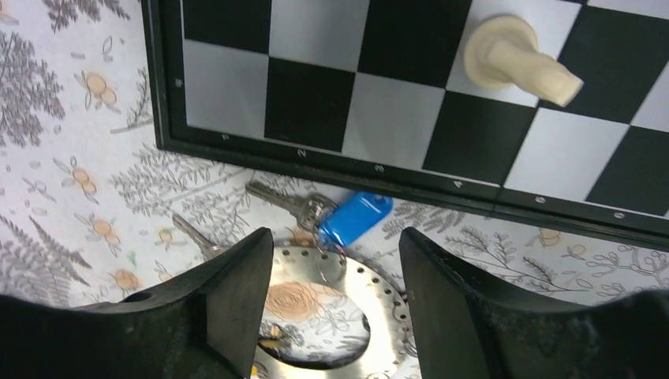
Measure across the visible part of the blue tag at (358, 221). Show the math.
Actual span ~ 2.0 cm
Edges: (345, 203), (366, 231)
Span in the image = sqrt((366 - 345)**2 + (231 - 203)**2) = 35 px
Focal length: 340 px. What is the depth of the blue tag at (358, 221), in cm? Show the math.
Distance = focal length * actual span / span in the image = 340 * 2.0 / 35 = 19.4 cm
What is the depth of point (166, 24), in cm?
13.5
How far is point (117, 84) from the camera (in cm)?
17.0
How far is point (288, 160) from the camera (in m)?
0.16
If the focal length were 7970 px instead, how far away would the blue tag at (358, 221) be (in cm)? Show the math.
Distance = focal length * actual span / span in the image = 7970 * 2.0 / 35 = 455.4 cm
